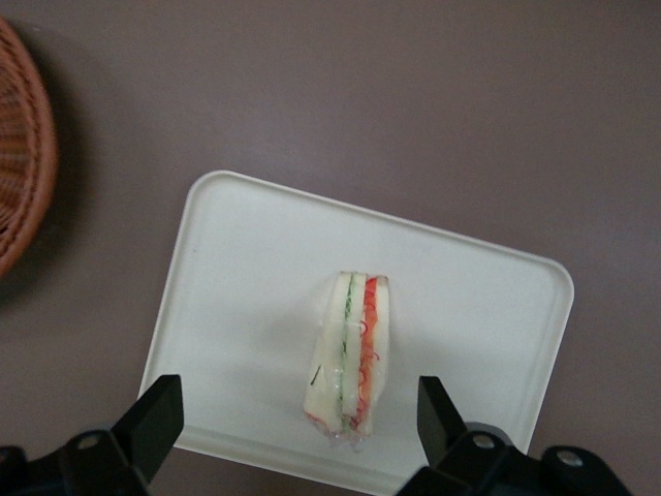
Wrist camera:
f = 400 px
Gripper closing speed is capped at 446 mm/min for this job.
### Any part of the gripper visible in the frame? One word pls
Yes

### How far from the sandwich at column 353, row 352 is the tray at column 249, row 269 in mm? Answer in a sentence.
Between the tray at column 249, row 269 and the sandwich at column 353, row 352, the distance is 126 millimeters.

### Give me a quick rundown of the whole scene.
A wrapped sandwich with red and green layers sits on a white rectangular tray, which lies at an angle on a plain brownish-grey surface. Part of a brown woven basket shows at the left edge. Two black gripper fingers come in from the bottom.

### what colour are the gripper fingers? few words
Matte black

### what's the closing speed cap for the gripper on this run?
The gripper closing speed is capped at 446 mm/min.

